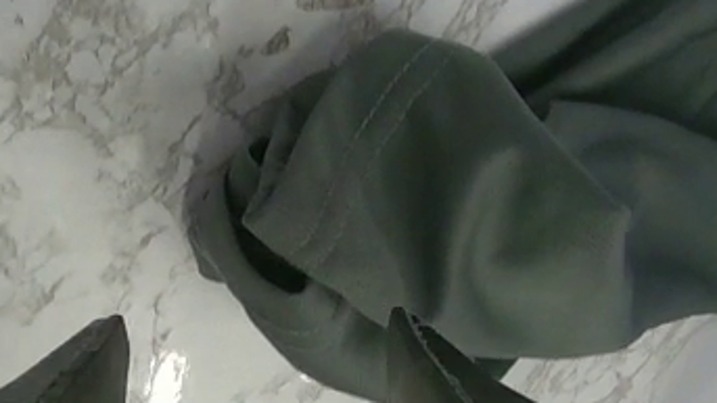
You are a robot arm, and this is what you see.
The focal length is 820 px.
How far in front of the tool tip does the grey cloth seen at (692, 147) sit along the approach axis, ignoring sideways offset? Use a full sentence.
Answer:
Along the gripper's pointing direction, the grey cloth lies ahead of the fingertips by 4.6 in.
distance left right from fingers to the grey cloth? Use a full sentence.
Answer:
Measured left/right from the fingertips, the grey cloth sits 5.8 in to the right.
